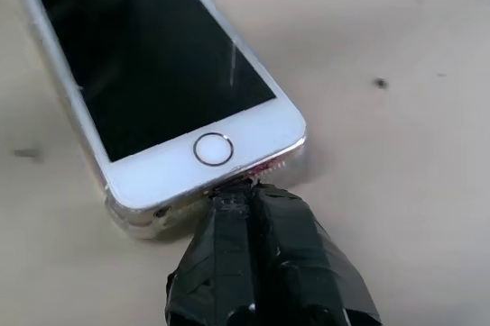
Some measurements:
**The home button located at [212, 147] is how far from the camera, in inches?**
3.8

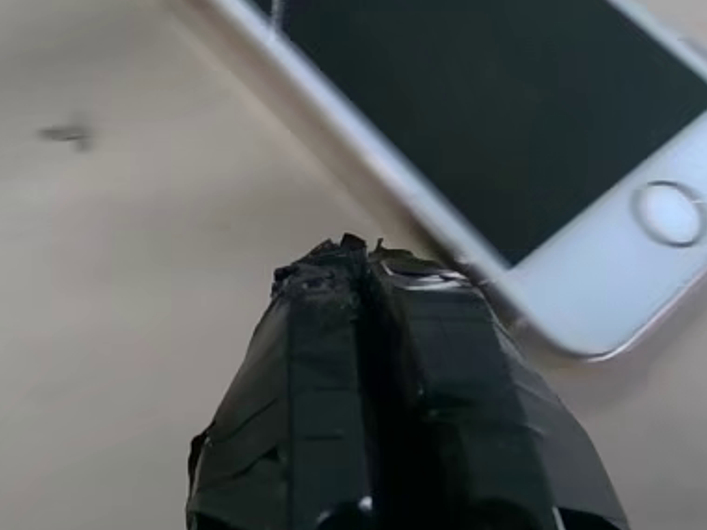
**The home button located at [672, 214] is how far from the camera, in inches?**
4.6

